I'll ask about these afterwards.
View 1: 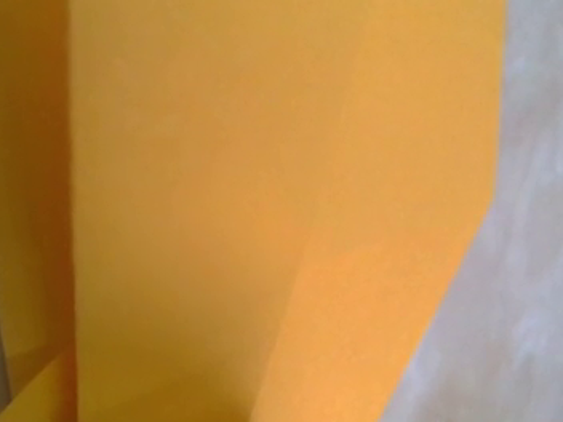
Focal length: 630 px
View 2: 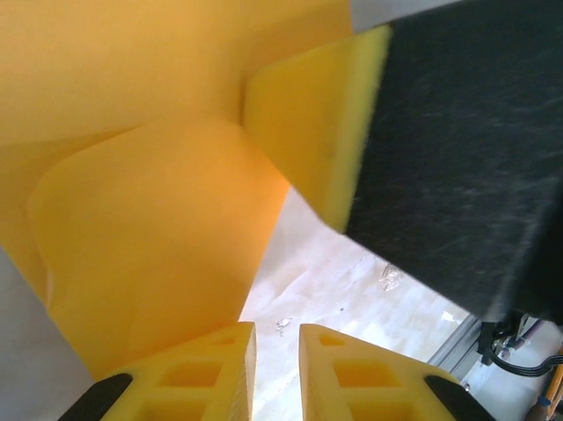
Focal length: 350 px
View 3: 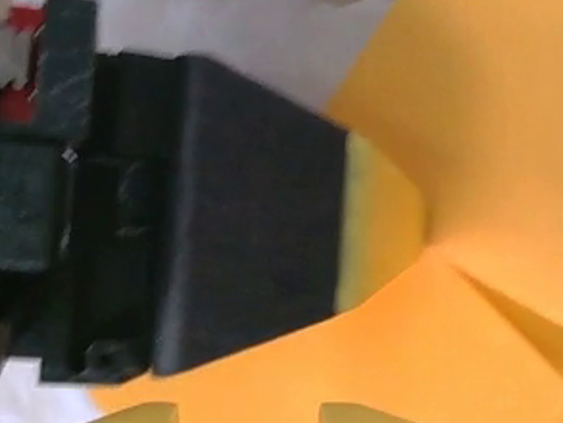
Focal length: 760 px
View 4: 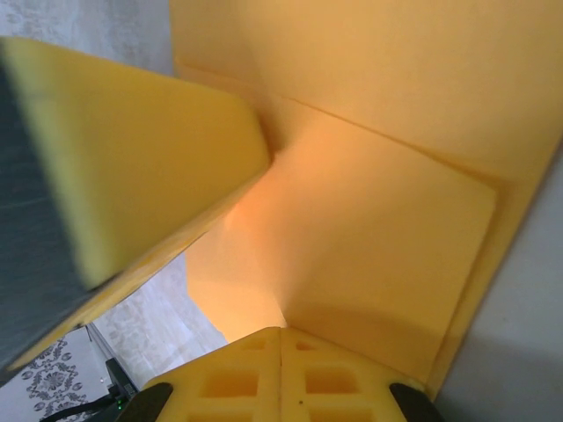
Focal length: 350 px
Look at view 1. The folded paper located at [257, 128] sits 7.8 cm from the camera.
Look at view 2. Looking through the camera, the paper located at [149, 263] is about 8.4 cm away.
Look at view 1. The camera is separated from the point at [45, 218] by 6.1 cm.
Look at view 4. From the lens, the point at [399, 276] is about 6.2 cm away.
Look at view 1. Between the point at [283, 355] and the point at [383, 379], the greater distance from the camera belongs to the point at [383, 379].
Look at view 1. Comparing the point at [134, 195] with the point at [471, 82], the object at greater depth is the point at [471, 82].
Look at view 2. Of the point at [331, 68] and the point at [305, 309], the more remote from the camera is the point at [305, 309].
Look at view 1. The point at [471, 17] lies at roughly 10.7 cm from the camera.
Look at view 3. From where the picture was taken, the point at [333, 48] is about 19.6 cm away.
